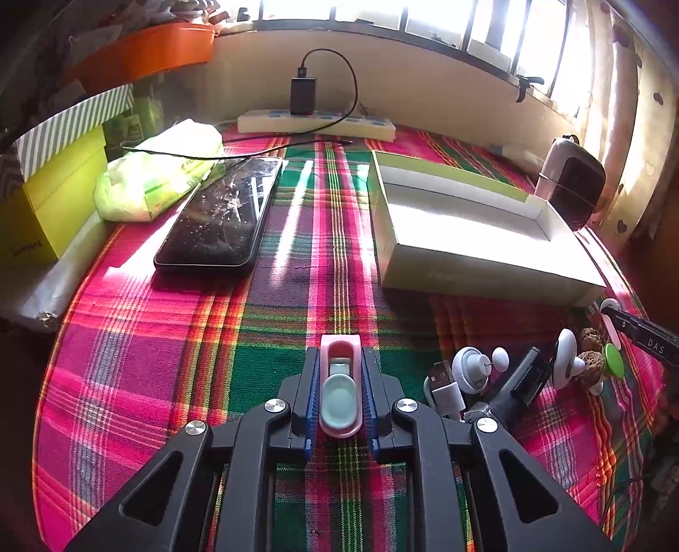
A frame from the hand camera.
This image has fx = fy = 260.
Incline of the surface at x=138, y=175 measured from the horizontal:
28 deg
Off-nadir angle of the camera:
43 deg
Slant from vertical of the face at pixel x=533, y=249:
89 deg
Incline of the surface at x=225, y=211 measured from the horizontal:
1 deg
